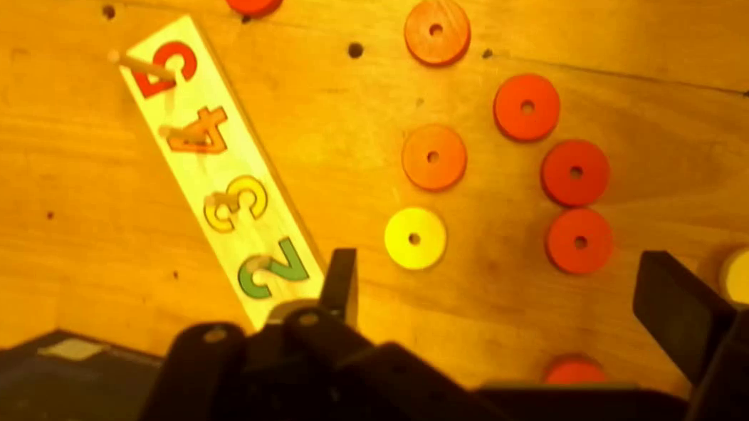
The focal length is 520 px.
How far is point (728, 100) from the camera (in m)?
0.286
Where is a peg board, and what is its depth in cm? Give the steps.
Position in the image: (221, 160)
Edges: (151, 34), (290, 299)
Span in pixels = √((290 − 151)² + (299 − 34)²) = 299 px
Actual span ≈ 17.8 cm
Distance = focal length × actual span / span in pixels = 520 × 17.8 / 299 = 31.0 cm
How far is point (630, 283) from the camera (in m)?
0.299
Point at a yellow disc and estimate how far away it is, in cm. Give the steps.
Position in the image: (416, 253)
Edges: (384, 238), (446, 238)
Span in pixels = 446 − 384 = 62 px
Actual span ≈ 3.5 cm
Distance = focal length × actual span / span in pixels = 520 × 3.5 / 62 = 29.4 cm
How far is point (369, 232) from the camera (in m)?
0.314
